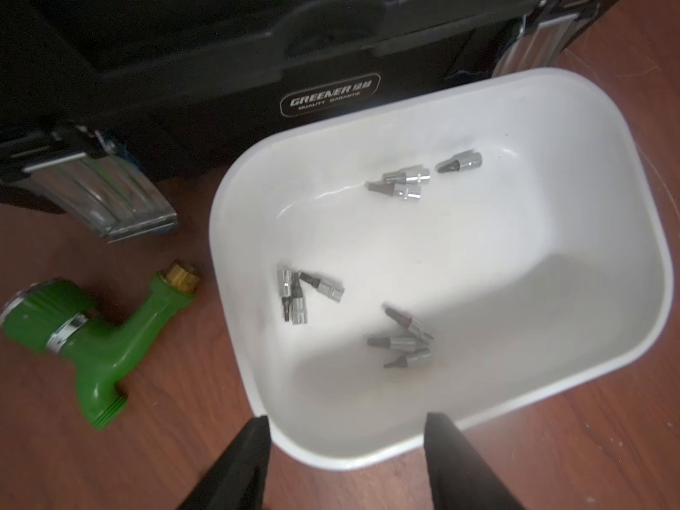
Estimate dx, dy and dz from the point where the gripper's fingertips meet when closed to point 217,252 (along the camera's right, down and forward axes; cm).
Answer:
(-6.6, -5.4, 5.5)

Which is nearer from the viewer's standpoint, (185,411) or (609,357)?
(609,357)

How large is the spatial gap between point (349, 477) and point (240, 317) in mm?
142

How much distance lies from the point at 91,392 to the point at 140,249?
8.9 cm

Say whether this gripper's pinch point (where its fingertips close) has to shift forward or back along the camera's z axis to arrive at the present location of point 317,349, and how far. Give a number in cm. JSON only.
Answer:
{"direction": "forward", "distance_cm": 11.0}

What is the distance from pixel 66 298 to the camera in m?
0.181

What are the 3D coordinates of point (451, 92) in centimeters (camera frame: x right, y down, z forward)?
(6.3, -8.6, 16.1)

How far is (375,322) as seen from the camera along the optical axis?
208 millimetres

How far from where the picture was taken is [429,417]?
0.088m

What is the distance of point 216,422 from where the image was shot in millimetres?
201

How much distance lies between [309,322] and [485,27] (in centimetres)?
19.3

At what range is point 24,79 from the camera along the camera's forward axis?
0.096 metres

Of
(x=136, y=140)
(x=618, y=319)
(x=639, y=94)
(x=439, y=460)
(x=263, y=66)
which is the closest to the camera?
(x=439, y=460)

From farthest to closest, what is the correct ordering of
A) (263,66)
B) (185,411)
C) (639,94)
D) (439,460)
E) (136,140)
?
(639,94) → (185,411) → (136,140) → (263,66) → (439,460)

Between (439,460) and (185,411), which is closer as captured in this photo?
(439,460)

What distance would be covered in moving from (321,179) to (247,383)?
0.416 ft

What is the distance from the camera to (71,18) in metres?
0.090

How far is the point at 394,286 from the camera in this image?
8.30 inches

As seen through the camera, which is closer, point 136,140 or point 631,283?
point 136,140

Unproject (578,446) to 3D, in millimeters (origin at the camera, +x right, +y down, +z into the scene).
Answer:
(185, 138, 210)

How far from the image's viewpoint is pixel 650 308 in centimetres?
15.7

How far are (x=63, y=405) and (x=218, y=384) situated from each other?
0.336ft

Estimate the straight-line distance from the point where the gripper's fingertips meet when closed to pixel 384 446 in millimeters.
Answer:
66

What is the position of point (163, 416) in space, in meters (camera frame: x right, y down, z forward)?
(-0.121, 0.105, 0.200)

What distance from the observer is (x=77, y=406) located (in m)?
0.199

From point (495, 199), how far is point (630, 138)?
79mm

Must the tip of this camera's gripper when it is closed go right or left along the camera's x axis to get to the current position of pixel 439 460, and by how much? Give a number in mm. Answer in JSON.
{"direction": "right", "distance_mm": 25}
